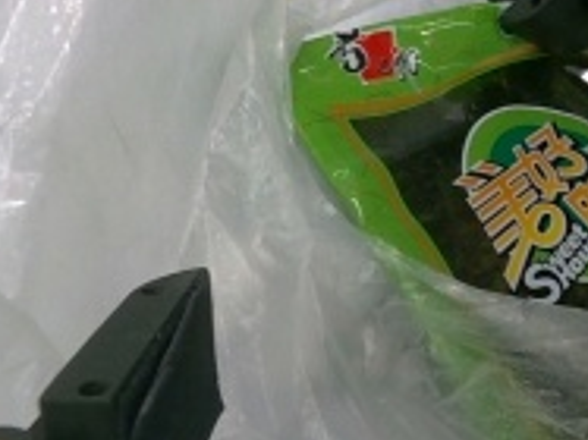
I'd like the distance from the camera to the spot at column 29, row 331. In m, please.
Approx. 0.149m.

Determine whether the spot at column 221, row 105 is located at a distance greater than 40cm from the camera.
No.

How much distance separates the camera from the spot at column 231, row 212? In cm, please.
Approx. 16.6cm.

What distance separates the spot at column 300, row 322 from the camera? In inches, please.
Approx. 6.0in.

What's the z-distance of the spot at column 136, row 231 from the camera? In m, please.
Approx. 0.165m.

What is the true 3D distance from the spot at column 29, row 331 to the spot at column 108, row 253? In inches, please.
Approx. 1.0in.

